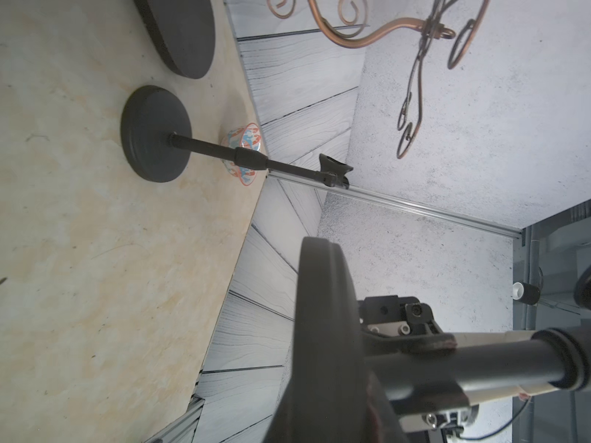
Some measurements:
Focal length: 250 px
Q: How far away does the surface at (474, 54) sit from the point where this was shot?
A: 423 millimeters.
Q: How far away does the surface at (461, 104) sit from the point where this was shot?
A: 508 millimeters.
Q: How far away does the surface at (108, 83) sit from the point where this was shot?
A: 297 millimeters.
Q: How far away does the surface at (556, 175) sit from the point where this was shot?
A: 575 millimeters.
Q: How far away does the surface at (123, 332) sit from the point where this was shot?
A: 390 millimeters.
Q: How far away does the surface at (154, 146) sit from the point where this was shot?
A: 353 millimeters.
